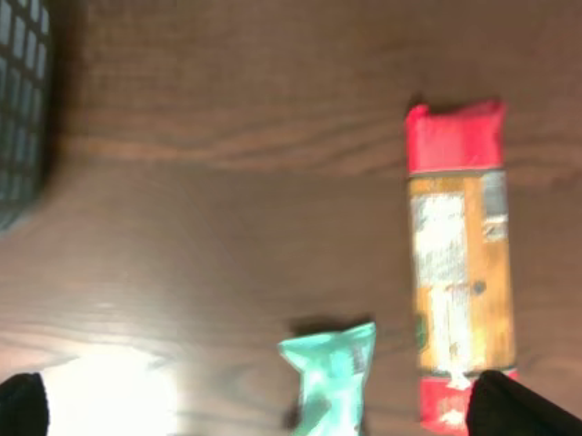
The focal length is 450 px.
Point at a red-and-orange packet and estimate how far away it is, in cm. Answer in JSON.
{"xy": [458, 263], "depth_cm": 39.2}
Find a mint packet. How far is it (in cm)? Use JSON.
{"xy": [331, 395], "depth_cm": 37.4}
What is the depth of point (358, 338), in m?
0.403
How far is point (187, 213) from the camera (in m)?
0.415
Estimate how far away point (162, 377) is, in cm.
41.8
